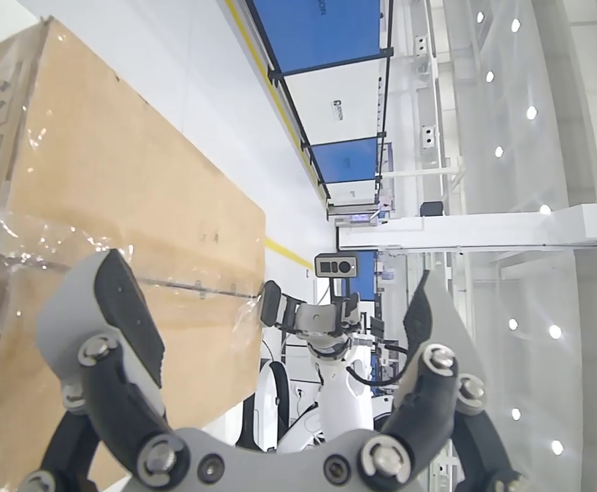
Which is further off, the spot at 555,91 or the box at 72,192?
spot at 555,91
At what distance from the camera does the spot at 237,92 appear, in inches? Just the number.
88.1
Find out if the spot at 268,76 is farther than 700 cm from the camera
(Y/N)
N
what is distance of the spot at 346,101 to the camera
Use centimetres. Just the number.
340.6
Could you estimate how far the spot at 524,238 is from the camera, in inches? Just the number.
202.5
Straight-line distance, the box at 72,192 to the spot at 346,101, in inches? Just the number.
144.9
